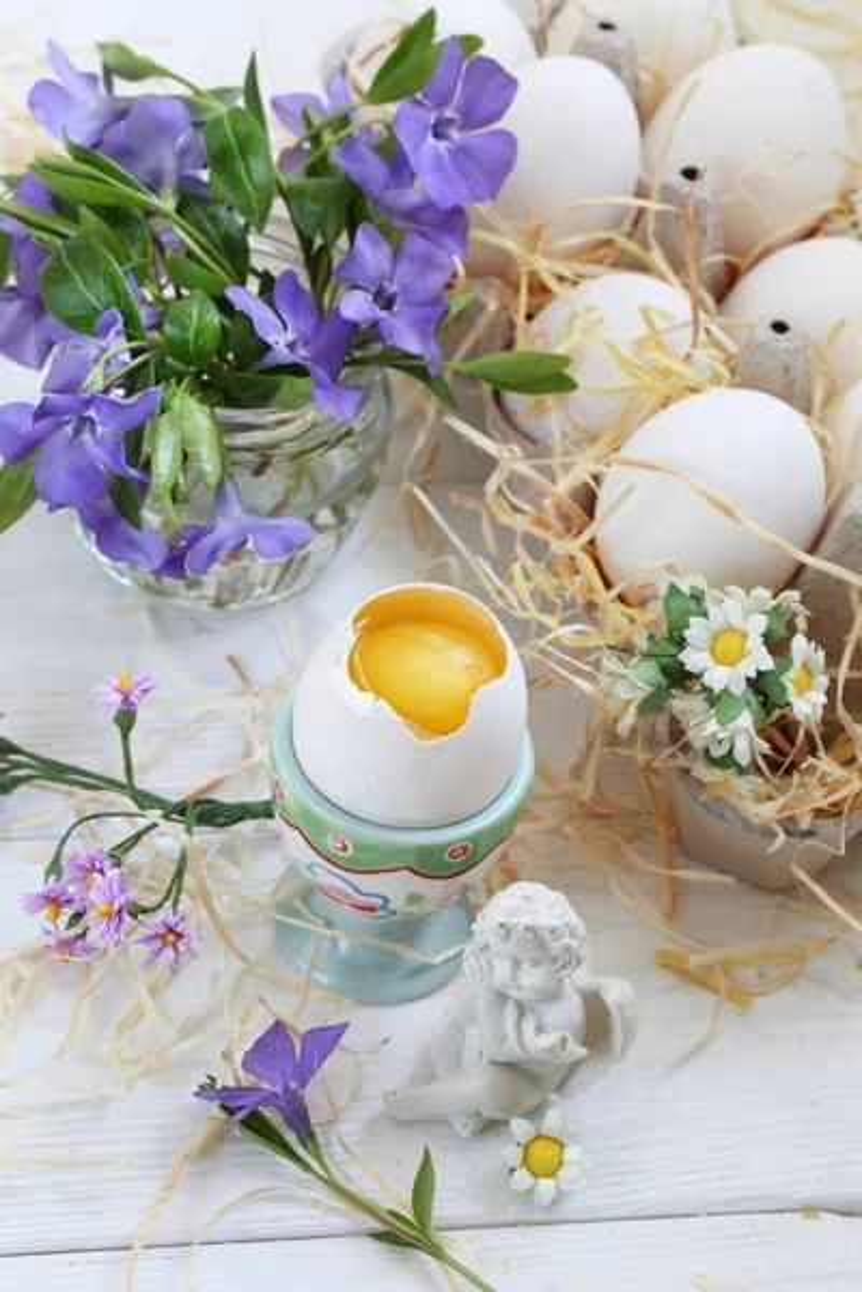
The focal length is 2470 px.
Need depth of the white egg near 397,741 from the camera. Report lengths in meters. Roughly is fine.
Estimated at 0.48 m.

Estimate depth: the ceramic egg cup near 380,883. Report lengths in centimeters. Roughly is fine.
The camera is 50 cm from the ceramic egg cup near 380,883.

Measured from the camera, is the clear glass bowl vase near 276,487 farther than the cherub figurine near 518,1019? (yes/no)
Yes.

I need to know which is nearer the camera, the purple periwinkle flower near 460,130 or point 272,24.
That would be the purple periwinkle flower near 460,130.

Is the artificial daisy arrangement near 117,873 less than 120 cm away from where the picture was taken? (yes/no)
Yes.

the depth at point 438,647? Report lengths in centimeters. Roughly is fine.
Around 49 cm.

